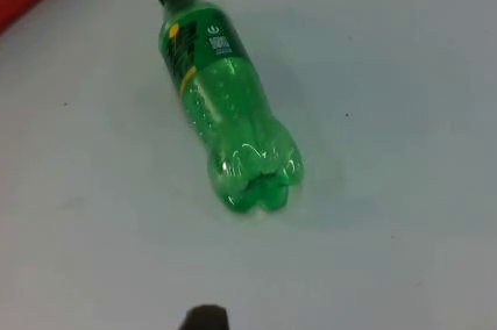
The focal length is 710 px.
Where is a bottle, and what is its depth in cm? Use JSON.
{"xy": [254, 153], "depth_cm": 44.9}
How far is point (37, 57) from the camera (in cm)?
58.9
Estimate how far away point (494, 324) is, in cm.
41.1
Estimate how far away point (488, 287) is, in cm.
42.6
